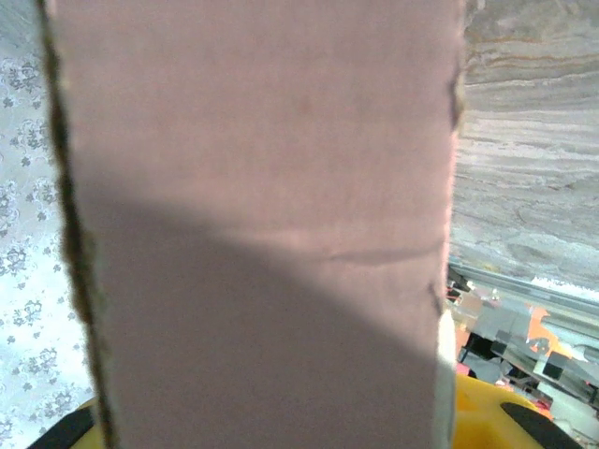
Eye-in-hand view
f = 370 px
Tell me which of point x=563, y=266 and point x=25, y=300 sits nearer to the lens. Point x=563, y=266.
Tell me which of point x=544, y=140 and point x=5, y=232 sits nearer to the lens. Point x=544, y=140.
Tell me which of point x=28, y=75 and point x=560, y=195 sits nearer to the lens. Point x=560, y=195.
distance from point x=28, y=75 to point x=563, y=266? 27.9 inches.
